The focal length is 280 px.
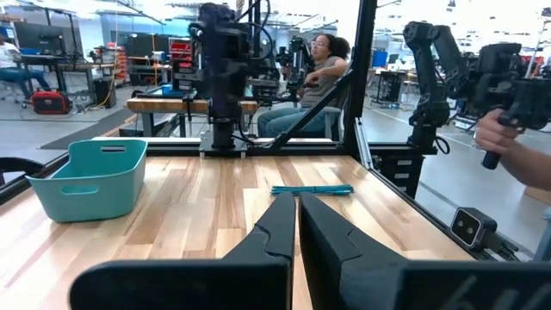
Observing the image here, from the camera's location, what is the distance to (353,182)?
24.38 inches

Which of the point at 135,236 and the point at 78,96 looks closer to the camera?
the point at 135,236

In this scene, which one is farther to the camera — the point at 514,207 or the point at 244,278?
the point at 514,207

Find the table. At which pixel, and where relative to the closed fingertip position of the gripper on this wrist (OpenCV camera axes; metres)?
(207, 198), offset (-0.141, 0.057, 0.408)

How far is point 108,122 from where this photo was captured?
4.129 meters

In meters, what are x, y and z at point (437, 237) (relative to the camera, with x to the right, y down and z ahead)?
(0.251, 0.125, 0.433)

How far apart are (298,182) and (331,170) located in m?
0.112

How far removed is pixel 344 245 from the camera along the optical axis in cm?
6.6

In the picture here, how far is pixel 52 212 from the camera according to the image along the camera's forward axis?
41.6 centimetres

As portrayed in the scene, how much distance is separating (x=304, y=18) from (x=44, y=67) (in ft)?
13.551

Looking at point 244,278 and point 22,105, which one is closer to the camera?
point 244,278

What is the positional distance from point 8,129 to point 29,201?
4.453 meters

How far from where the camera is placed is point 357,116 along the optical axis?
2.473ft

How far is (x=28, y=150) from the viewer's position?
2987 millimetres

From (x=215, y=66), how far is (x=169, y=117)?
1.992 m

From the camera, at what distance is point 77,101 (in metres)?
4.532

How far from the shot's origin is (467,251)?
0.395 metres

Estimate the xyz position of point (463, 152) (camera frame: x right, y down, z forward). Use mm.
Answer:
(2445, -59, 3629)
